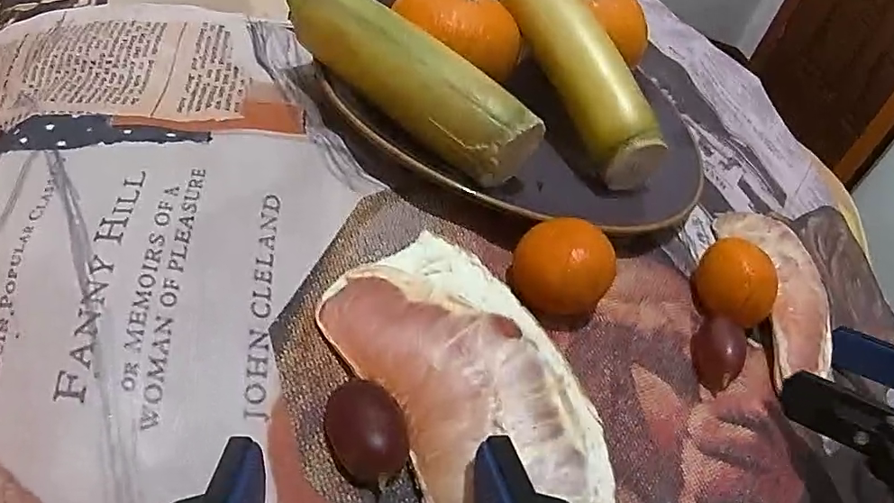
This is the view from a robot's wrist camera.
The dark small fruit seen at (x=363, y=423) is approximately 20 millimetres in width.
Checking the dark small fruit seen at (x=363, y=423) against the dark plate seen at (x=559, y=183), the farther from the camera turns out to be the dark plate.
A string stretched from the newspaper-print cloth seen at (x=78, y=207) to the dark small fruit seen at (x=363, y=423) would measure 113 millimetres.
